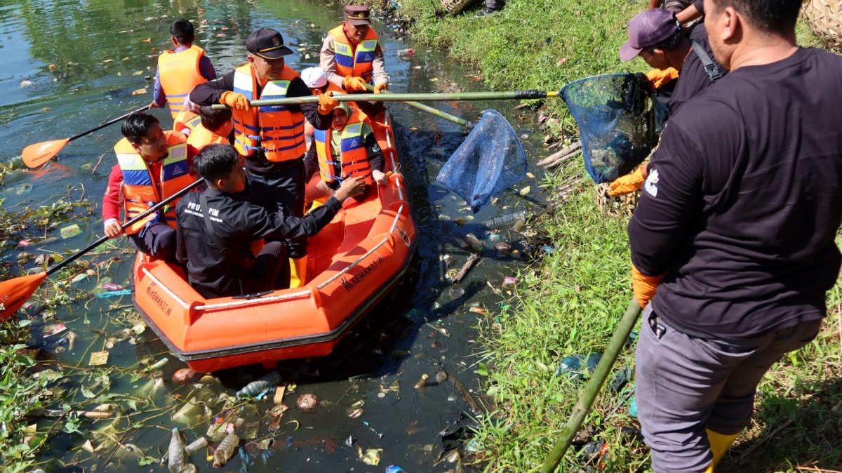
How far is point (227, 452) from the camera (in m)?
3.891
